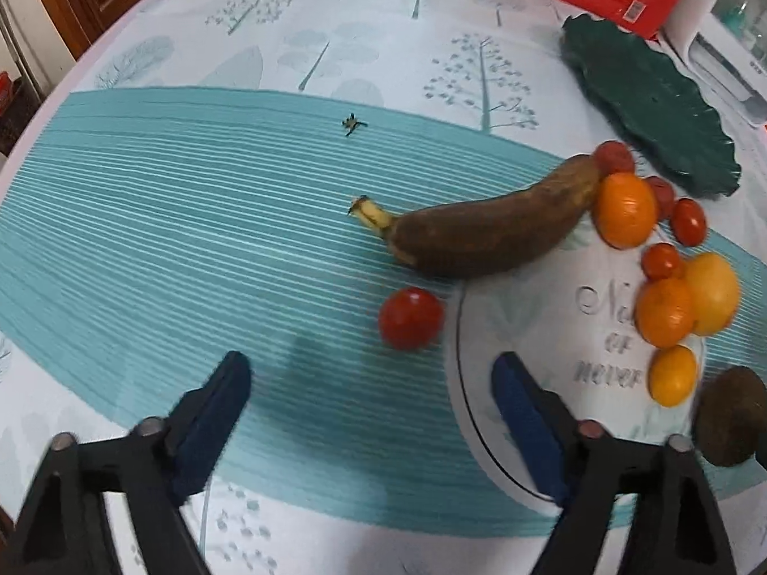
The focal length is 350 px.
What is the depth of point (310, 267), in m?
0.17
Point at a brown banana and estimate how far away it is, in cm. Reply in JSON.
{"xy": [488, 232], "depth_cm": 14.5}
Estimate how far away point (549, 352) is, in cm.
15.6
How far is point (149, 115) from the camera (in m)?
0.21
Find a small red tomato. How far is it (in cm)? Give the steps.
Location: (410, 318)
Edges: (400, 350), (420, 289)
Size in the image = √((420 − 400)² + (350 − 289)²) = 64 px
Actual size ≈ 2.7 cm
Depth = focal length × actual size ÷ size in the image = 350 × 2.7 ÷ 64 = 14.8 cm
